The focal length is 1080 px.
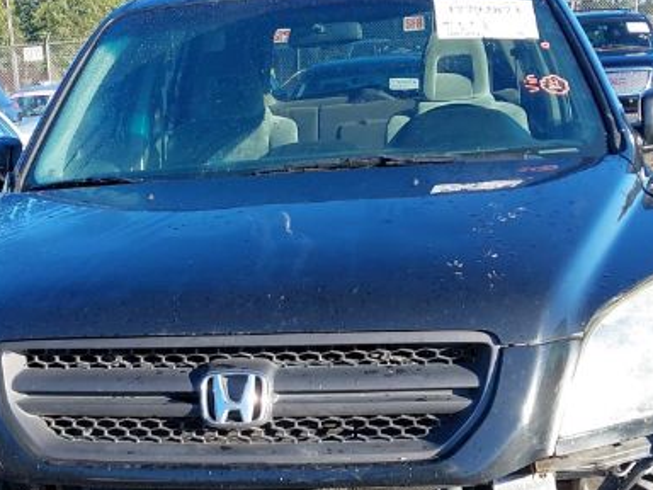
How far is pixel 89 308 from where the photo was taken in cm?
240

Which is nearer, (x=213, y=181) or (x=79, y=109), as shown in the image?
(x=213, y=181)

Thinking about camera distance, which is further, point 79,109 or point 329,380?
point 79,109

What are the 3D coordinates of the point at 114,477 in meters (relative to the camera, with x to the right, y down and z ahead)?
(-0.47, 0.51, 2.32)

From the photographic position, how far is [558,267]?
2416 mm

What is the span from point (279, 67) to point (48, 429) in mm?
1784

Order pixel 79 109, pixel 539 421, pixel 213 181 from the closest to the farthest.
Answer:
pixel 539 421, pixel 213 181, pixel 79 109

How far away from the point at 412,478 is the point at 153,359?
2.03 ft

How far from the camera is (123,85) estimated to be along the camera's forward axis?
386 cm

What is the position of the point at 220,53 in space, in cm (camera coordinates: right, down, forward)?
(-38, -67, 385)

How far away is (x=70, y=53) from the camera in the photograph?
3877 cm

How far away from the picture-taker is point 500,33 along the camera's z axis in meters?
3.73

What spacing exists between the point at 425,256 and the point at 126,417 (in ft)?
2.50

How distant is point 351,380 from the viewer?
7.47 ft

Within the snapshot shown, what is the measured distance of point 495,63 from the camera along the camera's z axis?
3707 mm

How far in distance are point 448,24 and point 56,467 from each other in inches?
83.5

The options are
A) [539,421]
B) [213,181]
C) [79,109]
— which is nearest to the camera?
[539,421]

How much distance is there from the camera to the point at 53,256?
268 centimetres

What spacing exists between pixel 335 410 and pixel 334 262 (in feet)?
1.16

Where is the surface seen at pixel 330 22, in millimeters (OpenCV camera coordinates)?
(11, -766, 3827)

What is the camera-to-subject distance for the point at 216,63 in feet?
12.5

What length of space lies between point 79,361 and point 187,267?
33cm

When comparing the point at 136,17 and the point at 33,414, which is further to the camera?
the point at 136,17
